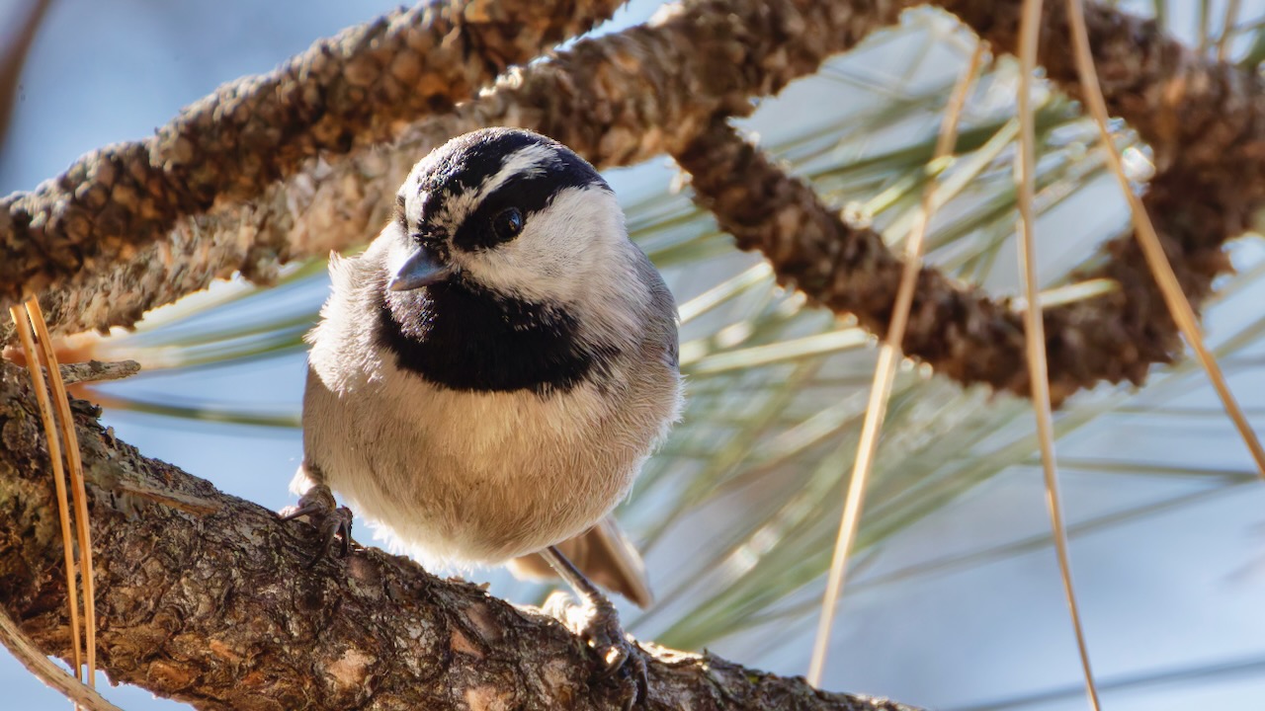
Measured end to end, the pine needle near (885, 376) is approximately 11 centimetres.
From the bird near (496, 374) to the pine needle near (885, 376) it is 6 centimetres.
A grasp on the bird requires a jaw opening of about 6 centimetres.
